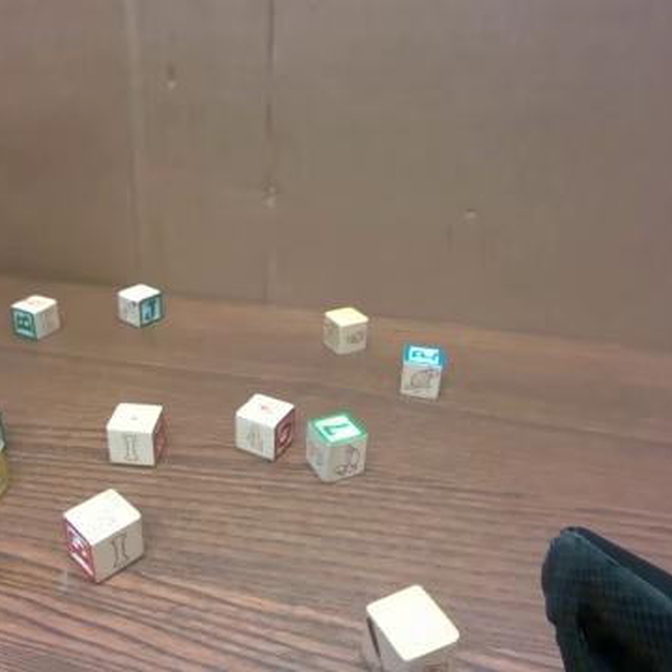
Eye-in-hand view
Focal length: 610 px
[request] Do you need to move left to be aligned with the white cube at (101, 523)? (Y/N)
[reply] Y.
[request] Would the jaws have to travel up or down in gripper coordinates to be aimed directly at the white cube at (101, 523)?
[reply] Down.
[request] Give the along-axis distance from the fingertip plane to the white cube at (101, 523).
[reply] Approximately 17.3 centimeters.
